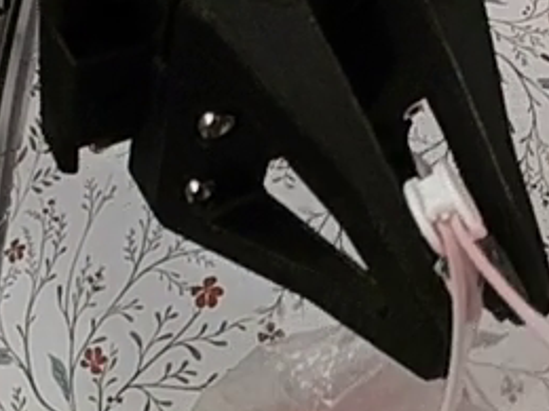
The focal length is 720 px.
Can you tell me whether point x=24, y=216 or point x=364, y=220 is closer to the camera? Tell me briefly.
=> Point x=364, y=220, it seems.
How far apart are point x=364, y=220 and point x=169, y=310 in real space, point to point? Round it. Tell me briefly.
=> Straight line: 31 cm.
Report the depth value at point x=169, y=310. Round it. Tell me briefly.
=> It's roughly 42 cm from the lens.
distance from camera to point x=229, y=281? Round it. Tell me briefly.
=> I'd say 42 cm.
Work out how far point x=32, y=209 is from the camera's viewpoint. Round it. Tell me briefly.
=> Approximately 45 cm.
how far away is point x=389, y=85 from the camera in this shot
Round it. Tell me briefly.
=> About 16 cm from the camera.
